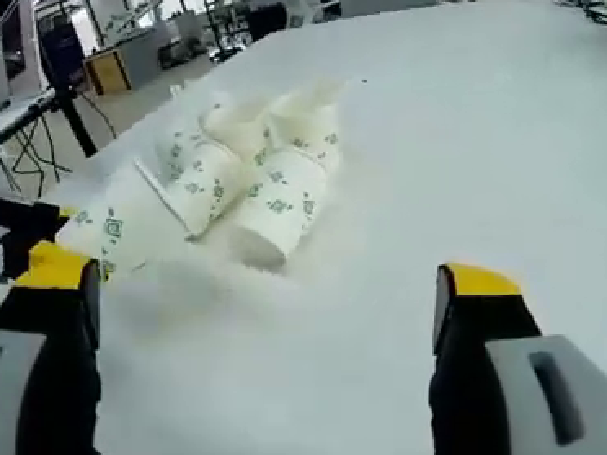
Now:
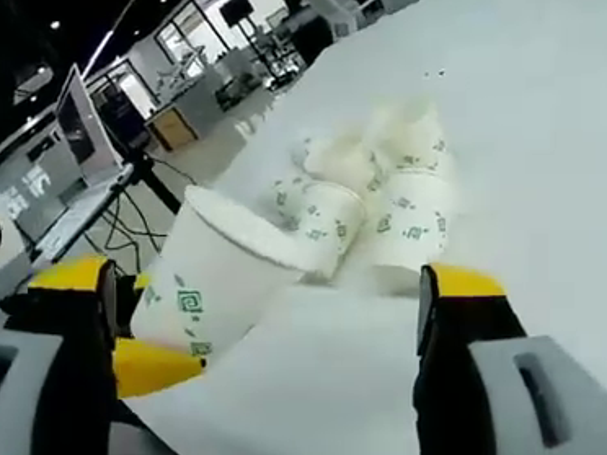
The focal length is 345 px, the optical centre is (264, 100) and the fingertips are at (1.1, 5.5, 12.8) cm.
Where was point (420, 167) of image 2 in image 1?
[307, 152]
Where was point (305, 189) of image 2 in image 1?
[198, 146]
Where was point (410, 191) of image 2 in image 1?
[287, 169]
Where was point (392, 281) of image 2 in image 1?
[244, 246]
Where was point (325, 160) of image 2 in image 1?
[223, 124]
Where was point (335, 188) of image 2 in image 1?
[222, 150]
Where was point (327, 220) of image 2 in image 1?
[207, 178]
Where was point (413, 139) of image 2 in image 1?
[308, 125]
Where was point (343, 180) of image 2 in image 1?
[233, 145]
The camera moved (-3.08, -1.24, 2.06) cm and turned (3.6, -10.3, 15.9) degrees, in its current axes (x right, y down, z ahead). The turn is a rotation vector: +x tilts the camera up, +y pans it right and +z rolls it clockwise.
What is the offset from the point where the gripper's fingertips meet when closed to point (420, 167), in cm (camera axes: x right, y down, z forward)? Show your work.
In image 1: (307, 152)
Lens distortion: too large to triangulate
Depth by eye ≈ 30.3 cm
Right of the camera ≈ 14.9 cm
Down from the camera ≈ 6.4 cm
From the fingertips = (right, down, depth) − fingertips = (14.9, 6.4, 30.3) − (1.1, 5.5, 12.8) = (13.8, 0.9, 17.5) cm
Between the fingers? no
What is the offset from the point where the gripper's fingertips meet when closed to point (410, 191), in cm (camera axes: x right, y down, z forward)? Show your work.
In image 1: (287, 169)
Lens distortion: too large to triangulate
Depth by eye ≈ 24.7 cm
Right of the camera ≈ 11.4 cm
Down from the camera ≈ 7.2 cm
From the fingertips = (right, down, depth) − fingertips = (11.4, 7.2, 24.7) − (1.1, 5.5, 12.8) = (10.3, 1.7, 11.9) cm
Between the fingers? no
